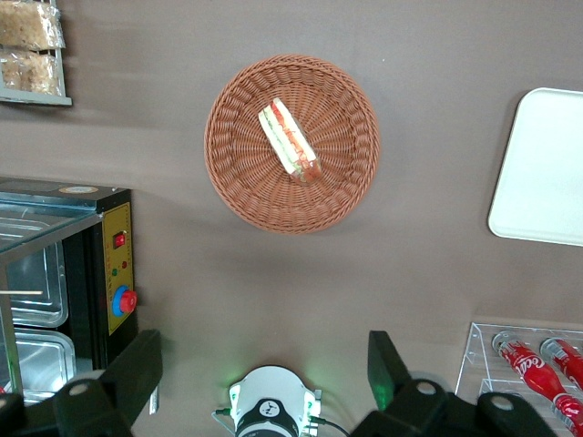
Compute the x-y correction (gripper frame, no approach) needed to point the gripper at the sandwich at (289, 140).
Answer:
0.007m right, 0.114m up.
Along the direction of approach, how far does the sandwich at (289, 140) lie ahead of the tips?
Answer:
About 0.400m.
